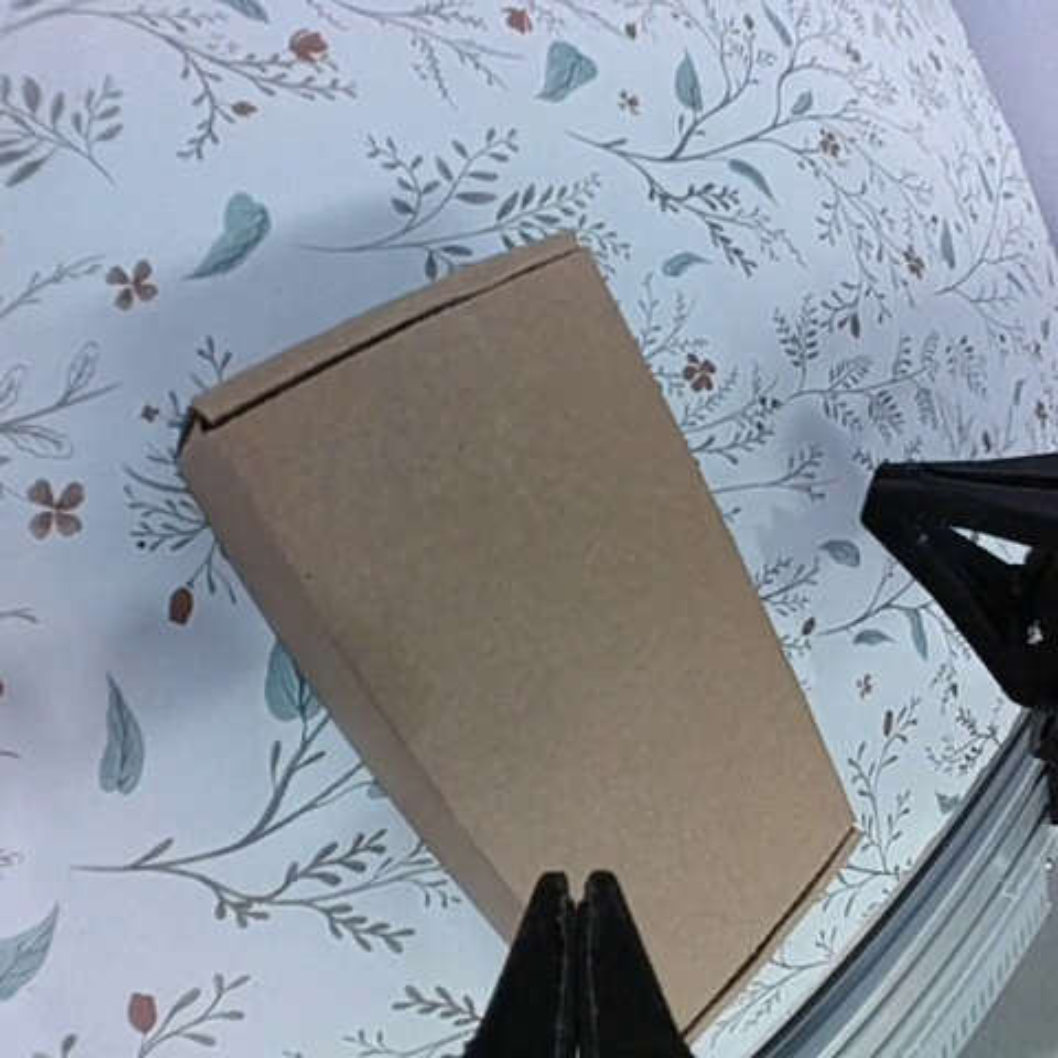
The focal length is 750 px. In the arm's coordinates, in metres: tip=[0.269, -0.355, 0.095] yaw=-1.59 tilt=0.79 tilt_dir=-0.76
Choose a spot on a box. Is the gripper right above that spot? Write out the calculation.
Box: pixel (452, 494)
Spot straight below the gripper: (417, 812)
Error right in the picture ~ 0.001 m
Error up in the picture ~ 0.062 m
Picture right, in the arm's axes = (cos(yaw), sin(yaw)) = (cos(-1.59), sin(-1.59)) = (-0.019, -1.000)
Picture up, in the arm's axes = (-sin(yaw), cos(yaw)) = (1.000, -0.019)
Move = error right * picture right + error up * picture up = 0.001 * (-0.019, -1.000) + 0.062 * (1.000, -0.019) = (0.062, -0.002) m
Goal = tip + move = (0.269, -0.355) + (0.062, -0.002) = (0.331, -0.357) m
Length of the move = sqrt(0.062**2 + (-0.002)**2) = 0.062 m
Lined up (within 0.02 m)? 0.062 >= 0.02, so no
